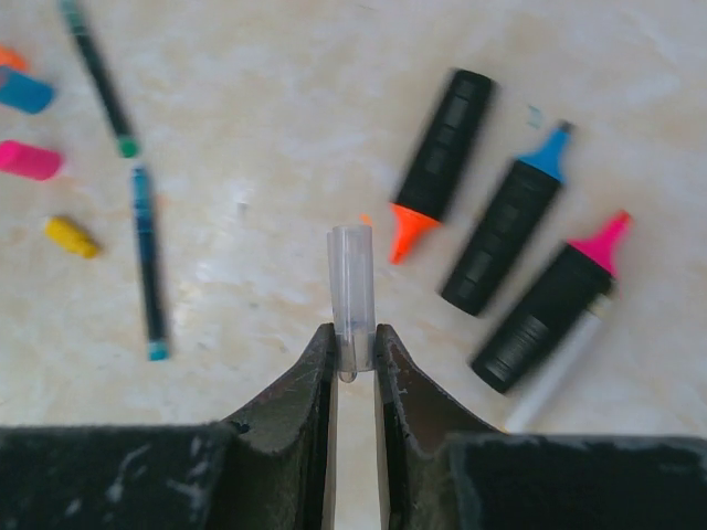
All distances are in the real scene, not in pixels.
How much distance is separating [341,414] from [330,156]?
0.139m

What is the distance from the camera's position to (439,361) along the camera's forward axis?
0.239m

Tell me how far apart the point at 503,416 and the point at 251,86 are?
22.5 centimetres

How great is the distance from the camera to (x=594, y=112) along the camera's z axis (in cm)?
22.2

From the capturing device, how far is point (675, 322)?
0.684ft

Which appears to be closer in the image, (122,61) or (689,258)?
(689,258)

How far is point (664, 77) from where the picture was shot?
214 mm

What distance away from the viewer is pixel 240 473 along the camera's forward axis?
0.137 ft

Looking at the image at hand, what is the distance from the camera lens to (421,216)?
23.0 centimetres

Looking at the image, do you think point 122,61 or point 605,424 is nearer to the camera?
point 605,424

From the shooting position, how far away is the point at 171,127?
0.292 metres

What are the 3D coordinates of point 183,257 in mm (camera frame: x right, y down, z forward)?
(-100, -4, 286)

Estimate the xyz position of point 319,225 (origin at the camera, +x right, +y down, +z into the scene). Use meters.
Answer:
(-0.018, -0.021, 0.261)

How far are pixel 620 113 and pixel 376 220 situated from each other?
128 millimetres

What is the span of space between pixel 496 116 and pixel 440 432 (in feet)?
0.661

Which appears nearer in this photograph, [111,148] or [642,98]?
[642,98]

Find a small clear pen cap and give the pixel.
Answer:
(350, 276)

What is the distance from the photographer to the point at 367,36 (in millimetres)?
258
